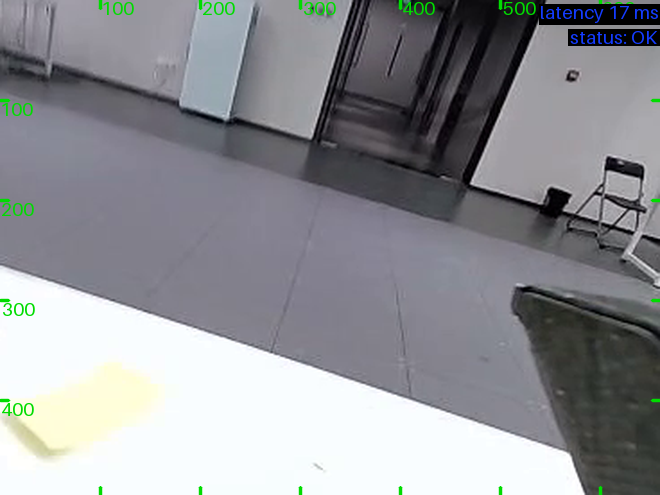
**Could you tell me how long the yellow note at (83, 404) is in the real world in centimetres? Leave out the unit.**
9

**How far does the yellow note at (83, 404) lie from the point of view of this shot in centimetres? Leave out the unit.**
35

